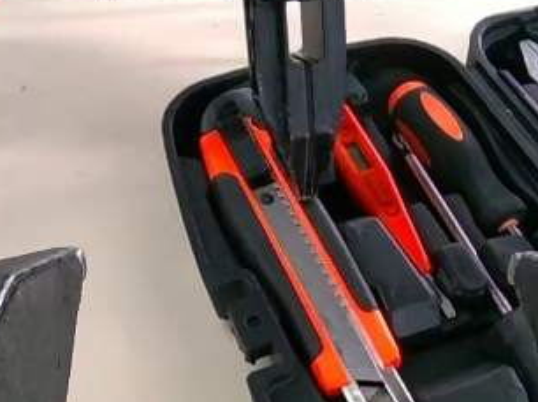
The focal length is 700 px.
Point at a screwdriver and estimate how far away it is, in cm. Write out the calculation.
Location: (435, 132)
Edges: (428, 169), (473, 135)
Apparent size = √((473 − 428)² + (169 − 135)²) = 56 px
True size ≈ 2.3 cm
Depth = focal length × true size / apparent size = 700 × 2.3 / 56 = 28.7 cm
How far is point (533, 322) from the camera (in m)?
0.100
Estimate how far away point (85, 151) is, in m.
0.332
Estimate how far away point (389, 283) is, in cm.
24.9
